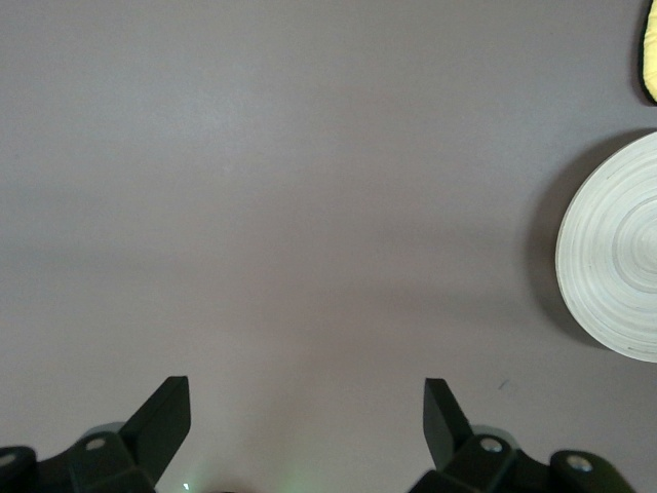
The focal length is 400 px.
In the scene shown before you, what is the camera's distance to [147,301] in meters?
0.576

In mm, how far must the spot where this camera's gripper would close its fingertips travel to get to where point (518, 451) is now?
83

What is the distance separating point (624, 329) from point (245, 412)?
0.543m

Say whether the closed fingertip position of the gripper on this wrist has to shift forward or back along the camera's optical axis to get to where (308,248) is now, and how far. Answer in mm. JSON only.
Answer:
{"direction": "forward", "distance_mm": 384}

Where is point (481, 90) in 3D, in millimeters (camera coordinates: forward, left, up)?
(497, -189, 201)

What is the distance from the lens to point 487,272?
0.545m

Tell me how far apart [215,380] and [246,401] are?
0.057m

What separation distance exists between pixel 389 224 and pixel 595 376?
37.4 cm

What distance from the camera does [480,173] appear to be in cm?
51.8

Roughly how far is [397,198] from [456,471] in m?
0.455

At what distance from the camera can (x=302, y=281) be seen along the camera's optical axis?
559 mm

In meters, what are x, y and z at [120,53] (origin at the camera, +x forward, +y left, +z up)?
(0.509, 0.272, 0.254)

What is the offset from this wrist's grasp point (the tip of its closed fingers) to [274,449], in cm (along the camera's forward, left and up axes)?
(45.3, 7.9, -24.7)

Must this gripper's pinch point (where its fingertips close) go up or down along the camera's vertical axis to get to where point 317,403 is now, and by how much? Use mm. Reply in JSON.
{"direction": "down", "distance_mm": 166}

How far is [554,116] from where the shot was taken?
19.66 inches

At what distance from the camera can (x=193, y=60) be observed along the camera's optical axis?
1.659 feet

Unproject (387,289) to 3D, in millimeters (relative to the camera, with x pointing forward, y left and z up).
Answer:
(555, -78, -53)

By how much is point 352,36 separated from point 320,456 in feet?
1.971

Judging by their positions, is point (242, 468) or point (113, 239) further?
point (242, 468)

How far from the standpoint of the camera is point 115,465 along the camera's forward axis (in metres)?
0.096

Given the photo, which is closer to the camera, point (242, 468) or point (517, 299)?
point (517, 299)

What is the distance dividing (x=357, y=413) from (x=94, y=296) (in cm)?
42.6

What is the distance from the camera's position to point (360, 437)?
0.605 metres

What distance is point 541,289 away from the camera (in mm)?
546

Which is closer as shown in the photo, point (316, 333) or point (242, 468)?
point (316, 333)
